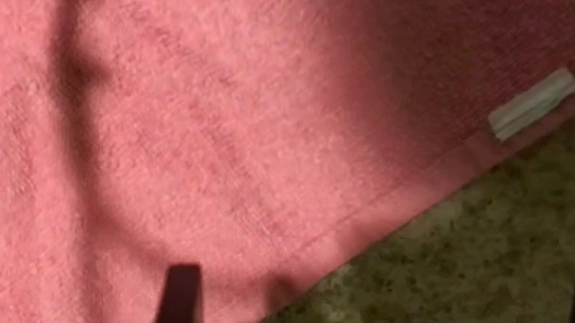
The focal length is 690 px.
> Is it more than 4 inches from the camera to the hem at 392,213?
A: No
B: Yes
B
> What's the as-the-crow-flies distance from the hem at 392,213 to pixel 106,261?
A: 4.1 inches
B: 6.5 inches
A
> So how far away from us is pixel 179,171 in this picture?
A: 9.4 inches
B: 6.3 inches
A
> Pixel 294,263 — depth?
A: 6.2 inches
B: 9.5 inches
B
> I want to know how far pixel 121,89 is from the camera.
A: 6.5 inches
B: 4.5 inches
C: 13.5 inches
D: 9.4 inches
D
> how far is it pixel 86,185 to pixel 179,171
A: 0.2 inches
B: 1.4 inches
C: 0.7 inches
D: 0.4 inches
B
